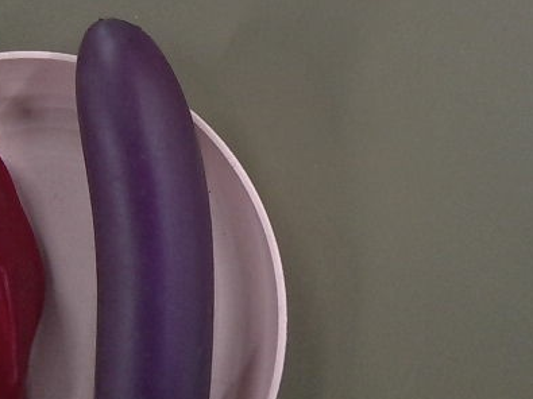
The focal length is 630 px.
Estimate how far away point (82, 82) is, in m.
0.215
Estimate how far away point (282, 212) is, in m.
0.260
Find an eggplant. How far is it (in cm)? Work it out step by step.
Position in the image: (139, 143)
Opposite edges: (94, 227), (209, 221)
Apparent span = √((209 − 94)² + (227 − 221)²) = 115 px
True span ≈ 3.9 cm
Distance = focal length × true span / apparent span = 630 × 3.9 / 115 = 21.4 cm
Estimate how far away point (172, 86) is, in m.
0.216
